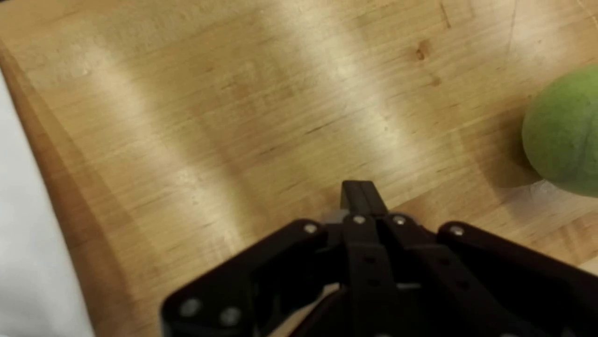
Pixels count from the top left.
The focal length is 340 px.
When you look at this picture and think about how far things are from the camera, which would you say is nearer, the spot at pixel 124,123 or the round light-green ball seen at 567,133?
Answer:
the round light-green ball seen at 567,133
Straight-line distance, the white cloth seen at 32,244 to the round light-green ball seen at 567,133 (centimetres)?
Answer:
24.6 cm
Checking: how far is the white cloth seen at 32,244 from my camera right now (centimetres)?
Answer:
15.4 cm
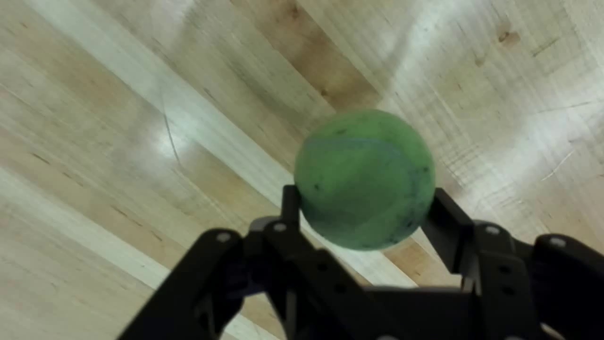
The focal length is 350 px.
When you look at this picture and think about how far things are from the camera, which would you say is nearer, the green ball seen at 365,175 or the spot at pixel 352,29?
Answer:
the green ball seen at 365,175
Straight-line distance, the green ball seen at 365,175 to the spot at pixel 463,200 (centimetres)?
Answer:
14.9 cm
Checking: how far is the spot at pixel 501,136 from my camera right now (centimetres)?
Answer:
23.3 cm
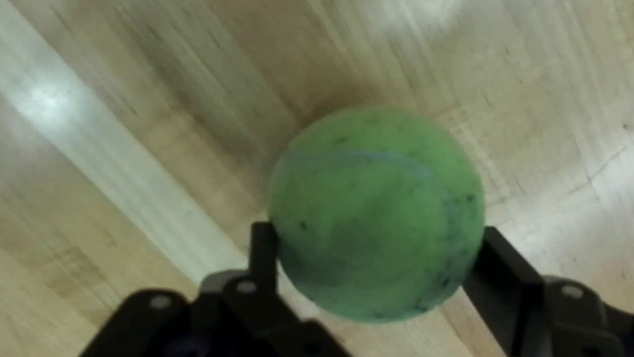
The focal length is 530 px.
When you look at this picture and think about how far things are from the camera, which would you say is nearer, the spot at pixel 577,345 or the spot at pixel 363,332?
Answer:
the spot at pixel 577,345
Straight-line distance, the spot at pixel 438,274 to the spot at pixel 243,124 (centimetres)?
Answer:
9.0 cm
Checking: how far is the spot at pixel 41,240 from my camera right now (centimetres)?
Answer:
20.9 cm
